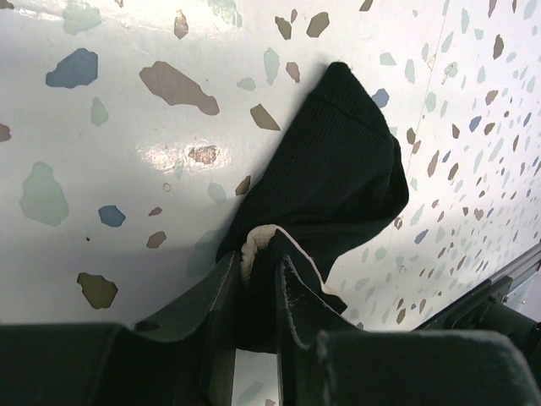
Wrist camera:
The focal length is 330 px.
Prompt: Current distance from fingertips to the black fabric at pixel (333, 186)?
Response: 57 millimeters

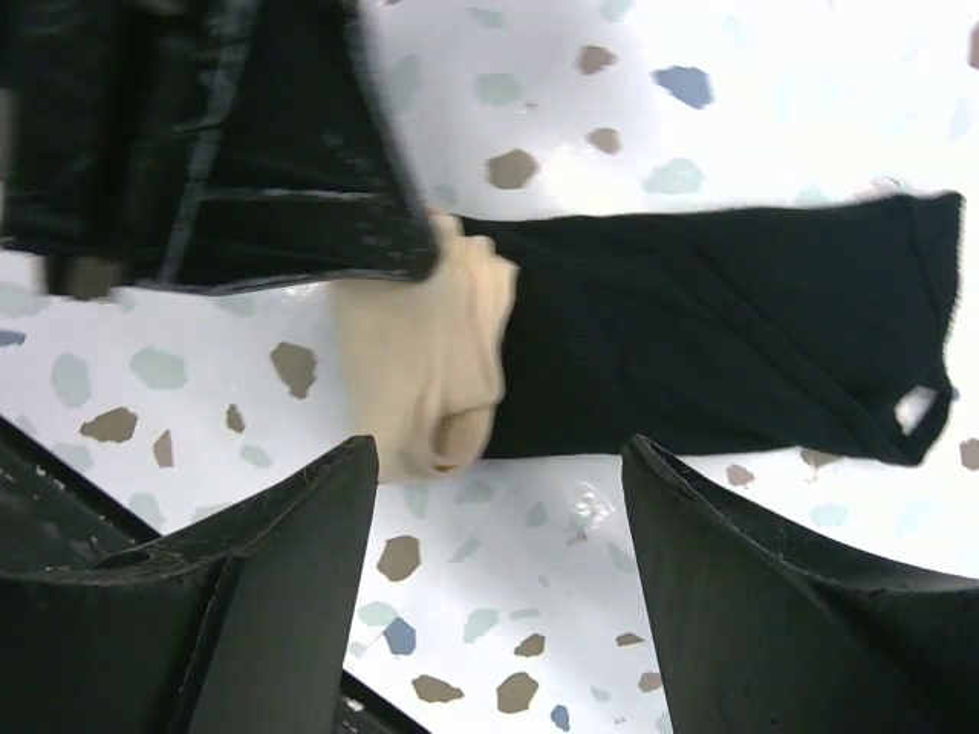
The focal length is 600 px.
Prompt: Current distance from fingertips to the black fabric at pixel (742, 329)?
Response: 99 millimeters

